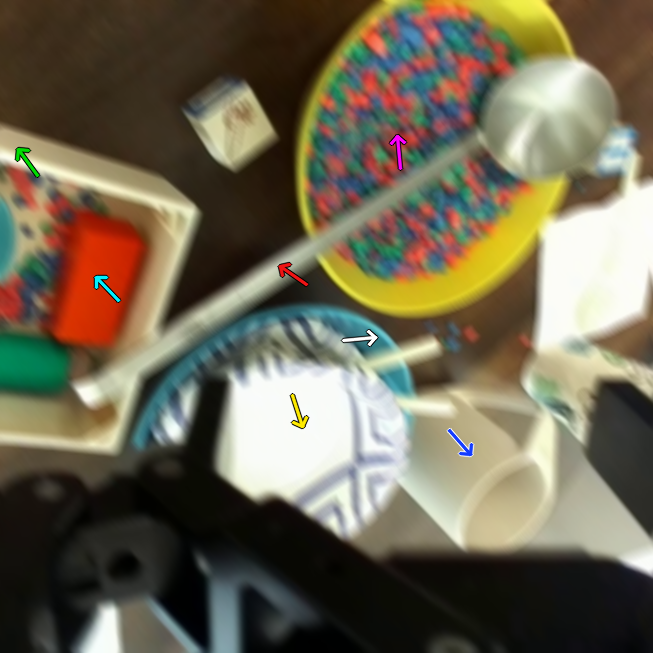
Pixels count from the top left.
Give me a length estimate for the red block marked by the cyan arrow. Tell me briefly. Around 6.6cm, longest side.
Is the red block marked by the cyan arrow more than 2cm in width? yes
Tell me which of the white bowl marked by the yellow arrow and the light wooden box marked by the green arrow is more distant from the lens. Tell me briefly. I think the white bowl.
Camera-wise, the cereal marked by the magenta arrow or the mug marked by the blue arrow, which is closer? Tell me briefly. The cereal is closer to the camera.
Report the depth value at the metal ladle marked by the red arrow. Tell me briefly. 31.9cm, roughly.
